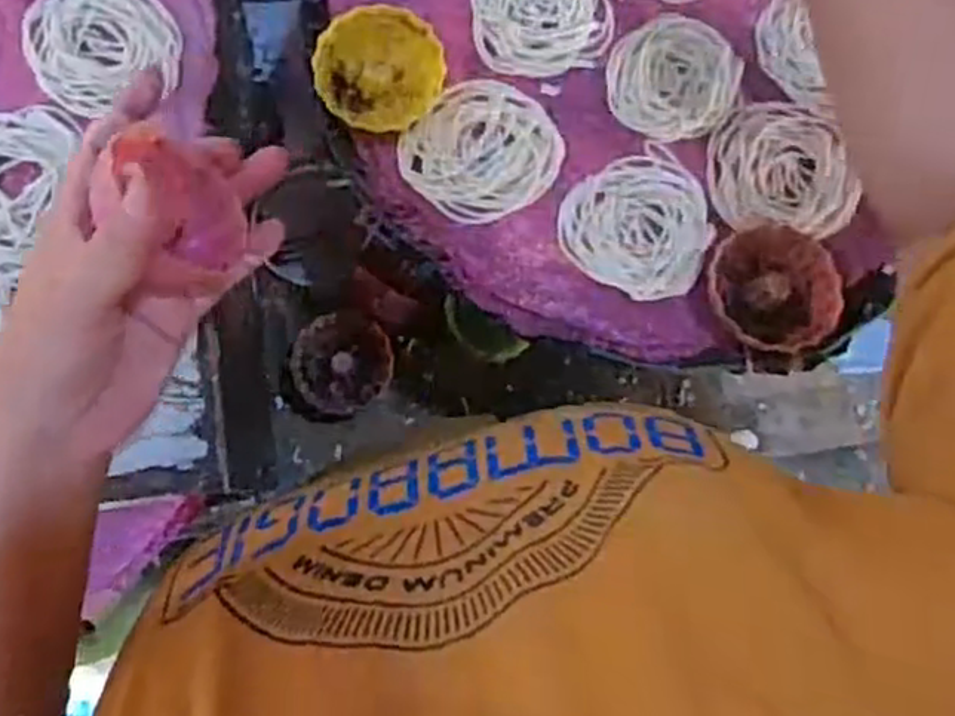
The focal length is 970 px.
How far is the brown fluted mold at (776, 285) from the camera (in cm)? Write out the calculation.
Endpoints: (707, 292), (843, 292)
Physical span ≈ 6.4 cm
Span in the image = 843 − 707 = 136 px
Depth = focal length × physical span / span in the image = 970 × 6.4 / 136 = 45.6 cm
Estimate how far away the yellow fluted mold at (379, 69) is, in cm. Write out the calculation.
Endpoints: (311, 69), (447, 69)
Physical span ≈ 6.6 cm
Span in the image = 447 − 311 = 136 px
Depth = focal length × physical span / span in the image = 970 × 6.6 / 136 = 47.1 cm
